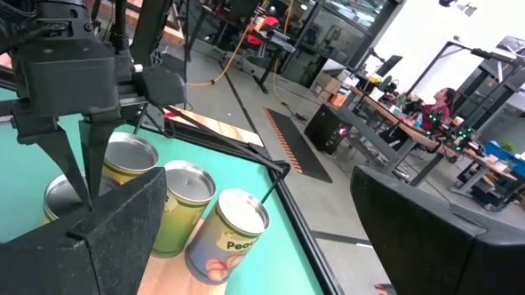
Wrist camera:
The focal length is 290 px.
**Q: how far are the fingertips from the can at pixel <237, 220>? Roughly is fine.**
22 centimetres

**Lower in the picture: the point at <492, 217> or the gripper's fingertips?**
the point at <492, 217>

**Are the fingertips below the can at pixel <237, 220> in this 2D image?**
no

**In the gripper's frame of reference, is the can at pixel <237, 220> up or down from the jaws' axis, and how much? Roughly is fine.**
down 15 centimetres

